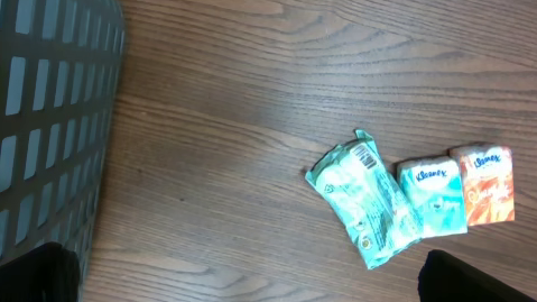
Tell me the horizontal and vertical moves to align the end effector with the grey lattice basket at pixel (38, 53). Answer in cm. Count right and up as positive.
-9.8, 3.2

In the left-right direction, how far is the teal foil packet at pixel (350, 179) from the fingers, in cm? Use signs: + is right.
10.2

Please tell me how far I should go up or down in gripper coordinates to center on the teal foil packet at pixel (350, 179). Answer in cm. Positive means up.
-12.2

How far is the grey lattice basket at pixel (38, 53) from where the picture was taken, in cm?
17.2

